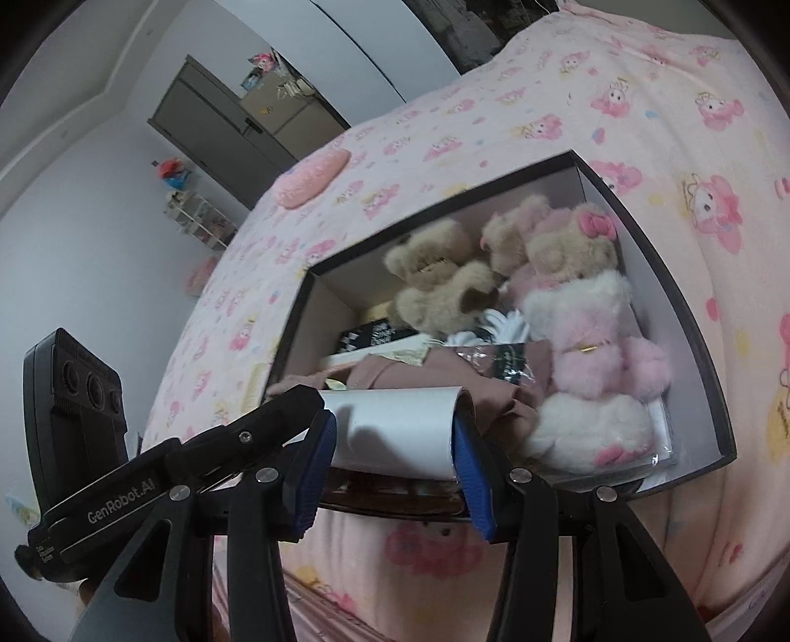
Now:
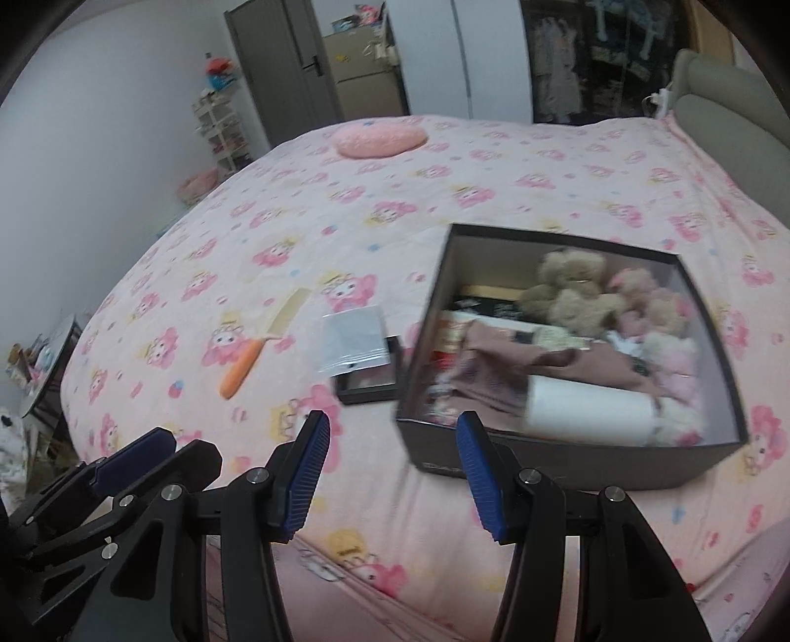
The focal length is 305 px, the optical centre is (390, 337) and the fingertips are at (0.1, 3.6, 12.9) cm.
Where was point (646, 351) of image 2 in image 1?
[532, 326]
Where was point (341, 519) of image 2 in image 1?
[299, 559]
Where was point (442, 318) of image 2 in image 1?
[319, 367]
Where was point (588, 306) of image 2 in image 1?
[434, 299]
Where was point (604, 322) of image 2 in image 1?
[468, 305]
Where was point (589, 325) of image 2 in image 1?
[446, 321]
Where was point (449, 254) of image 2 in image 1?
[312, 297]
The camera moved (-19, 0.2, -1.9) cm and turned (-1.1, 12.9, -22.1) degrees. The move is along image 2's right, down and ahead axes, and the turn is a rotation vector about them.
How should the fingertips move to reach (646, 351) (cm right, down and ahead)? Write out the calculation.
In image 1: (532, 326)
Lens distortion: too large to triangulate
Estimated depth: about 20.6 cm
Right of the camera: about 23.4 cm
Down from the camera: about 1.3 cm
From the fingertips = (right, down, depth) - fingertips = (23.4, 1.3, 20.6) - (0.1, 3.6, 12.9) = (23.3, -2.3, 7.7) cm
Between the fingers? no
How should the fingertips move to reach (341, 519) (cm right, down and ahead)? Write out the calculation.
In image 1: (299, 559)
Lens distortion: too large to triangulate
Estimated depth: about 24.3 cm
Right of the camera: about -4.5 cm
Down from the camera: about 16.8 cm
From the fingertips = (right, down, depth) - fingertips = (-4.5, 16.8, 24.3) - (0.1, 3.6, 12.9) = (-4.6, 13.2, 11.4) cm
Between the fingers? no
